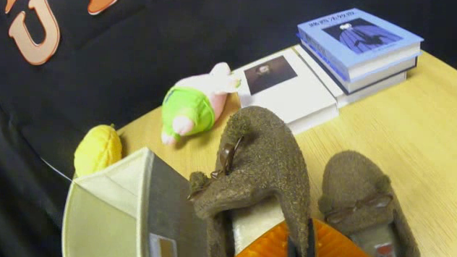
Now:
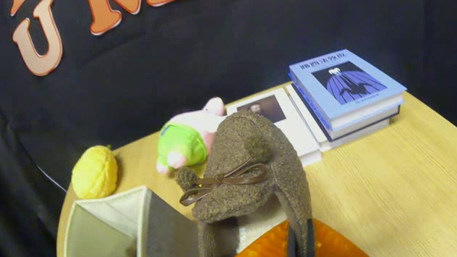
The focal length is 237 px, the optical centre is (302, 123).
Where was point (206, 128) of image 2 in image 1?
[213, 90]
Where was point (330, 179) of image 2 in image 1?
[351, 135]
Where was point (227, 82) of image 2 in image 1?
[233, 46]
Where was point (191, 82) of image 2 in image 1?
[195, 50]
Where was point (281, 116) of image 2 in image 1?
[292, 74]
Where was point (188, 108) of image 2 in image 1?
[193, 73]
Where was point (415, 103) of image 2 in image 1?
[430, 58]
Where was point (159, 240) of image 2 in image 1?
[162, 212]
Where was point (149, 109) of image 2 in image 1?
[152, 82]
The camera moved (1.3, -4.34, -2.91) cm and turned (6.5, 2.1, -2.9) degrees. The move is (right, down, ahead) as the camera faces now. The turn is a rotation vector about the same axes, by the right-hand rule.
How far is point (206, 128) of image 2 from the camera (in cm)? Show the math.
Same point in image 1: (213, 90)
Lens distortion: too large to triangulate
Depth ≈ 44.8 cm
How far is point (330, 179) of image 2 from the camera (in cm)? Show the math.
Same point in image 1: (351, 135)
Lens distortion: too large to triangulate
Depth ≈ 39.9 cm
